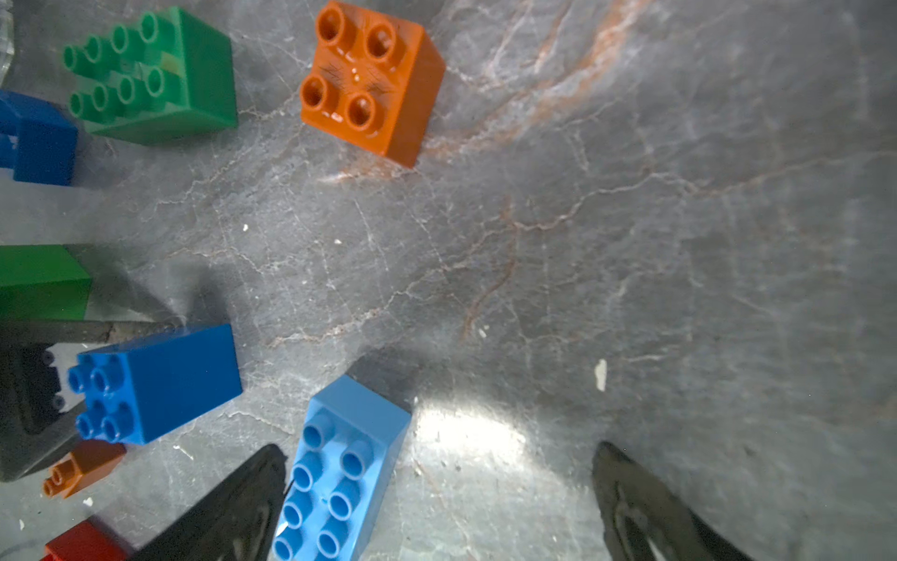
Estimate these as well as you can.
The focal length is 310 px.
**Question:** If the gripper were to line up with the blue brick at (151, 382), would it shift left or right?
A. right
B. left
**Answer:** B

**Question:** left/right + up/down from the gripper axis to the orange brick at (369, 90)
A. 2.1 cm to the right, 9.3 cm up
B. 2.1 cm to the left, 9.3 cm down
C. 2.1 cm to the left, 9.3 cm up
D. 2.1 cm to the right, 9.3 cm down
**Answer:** C

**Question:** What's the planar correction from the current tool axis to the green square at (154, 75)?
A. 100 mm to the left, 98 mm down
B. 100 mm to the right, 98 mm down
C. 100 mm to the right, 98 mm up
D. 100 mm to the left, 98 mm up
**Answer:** D

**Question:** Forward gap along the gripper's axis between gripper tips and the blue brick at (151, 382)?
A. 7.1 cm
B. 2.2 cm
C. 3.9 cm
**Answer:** B

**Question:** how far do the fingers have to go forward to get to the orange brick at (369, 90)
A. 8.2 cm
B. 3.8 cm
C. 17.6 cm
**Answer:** B

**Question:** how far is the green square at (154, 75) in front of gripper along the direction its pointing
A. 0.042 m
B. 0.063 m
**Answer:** B

